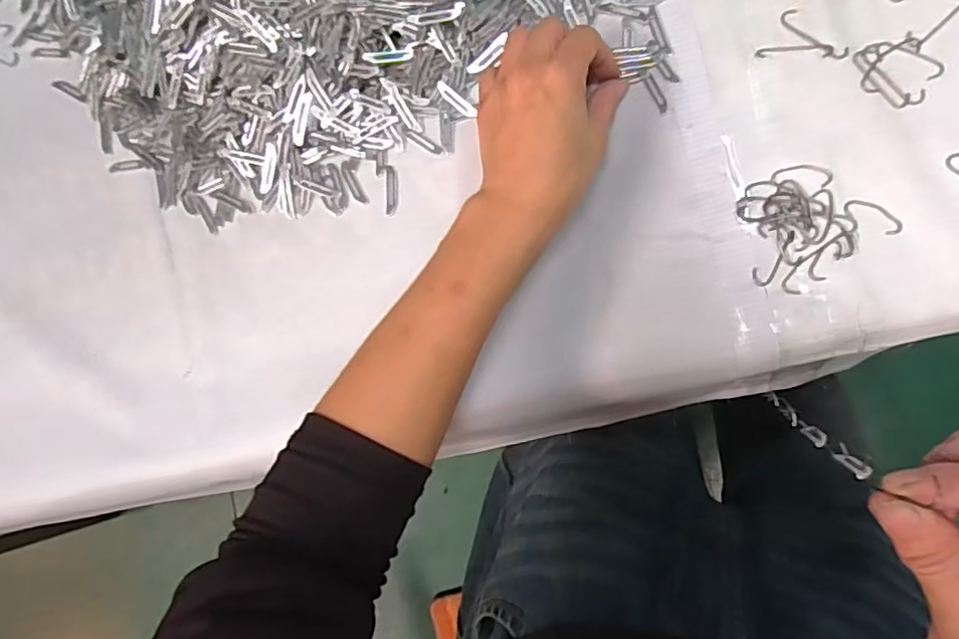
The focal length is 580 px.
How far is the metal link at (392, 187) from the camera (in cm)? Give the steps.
Edge pixels: (391, 165), (392, 215)
Actual size ~ 3.3 cm
Apparent size = sqrt((392 - 391)**2 + (215 - 165)**2) = 50 px
Depth = focal length * actual size / apparent size = 580 * 3.3 / 50 = 38.3 cm
